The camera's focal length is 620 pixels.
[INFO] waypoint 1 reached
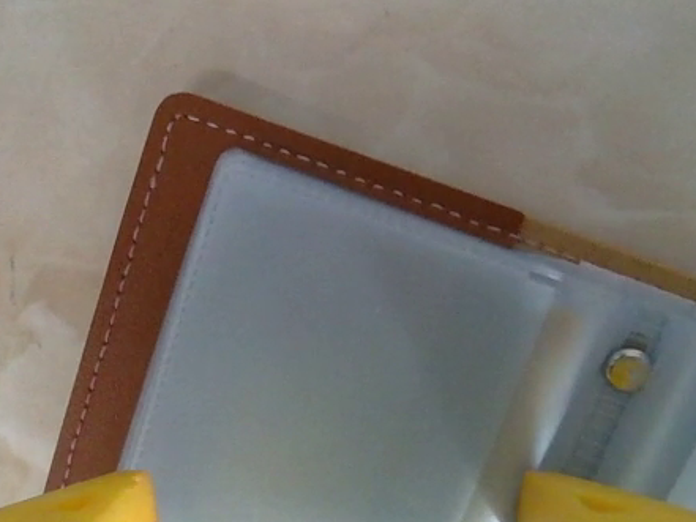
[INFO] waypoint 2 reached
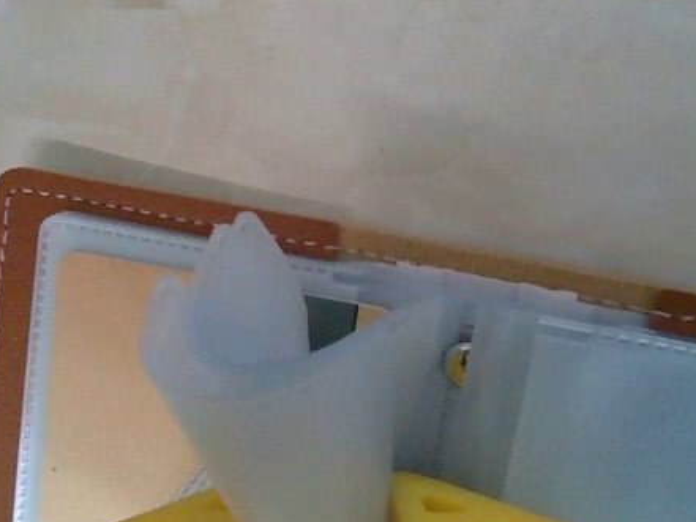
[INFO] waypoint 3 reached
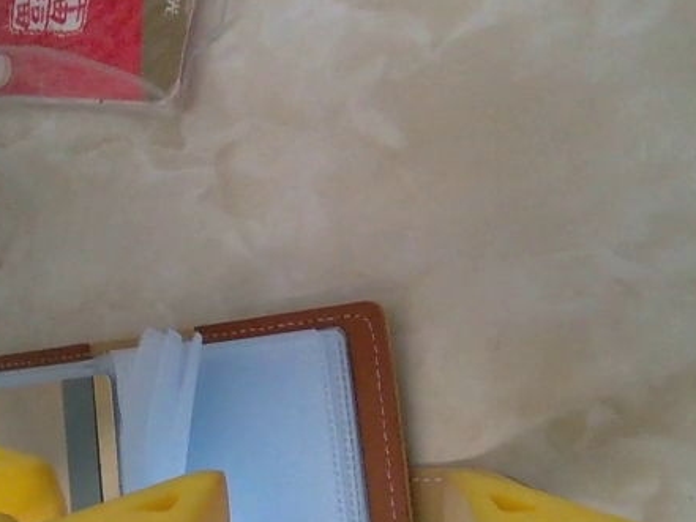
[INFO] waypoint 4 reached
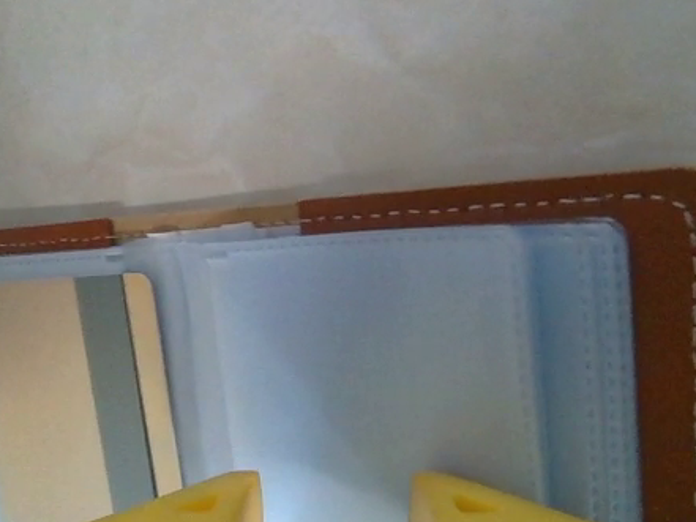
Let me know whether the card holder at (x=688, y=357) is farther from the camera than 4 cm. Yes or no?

yes

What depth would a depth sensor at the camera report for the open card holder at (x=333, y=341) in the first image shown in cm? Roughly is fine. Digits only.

9

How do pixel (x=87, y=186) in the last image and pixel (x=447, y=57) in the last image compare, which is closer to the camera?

pixel (x=447, y=57) in the last image

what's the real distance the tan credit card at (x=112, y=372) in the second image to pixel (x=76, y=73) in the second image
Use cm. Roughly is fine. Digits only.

5

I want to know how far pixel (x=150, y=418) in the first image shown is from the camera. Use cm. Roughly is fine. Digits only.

10

